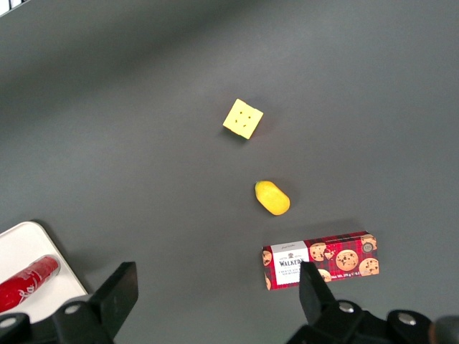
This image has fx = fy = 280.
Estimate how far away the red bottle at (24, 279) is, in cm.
56.0
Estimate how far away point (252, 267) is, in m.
0.628
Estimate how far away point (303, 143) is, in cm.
59.1
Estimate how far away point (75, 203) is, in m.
0.601
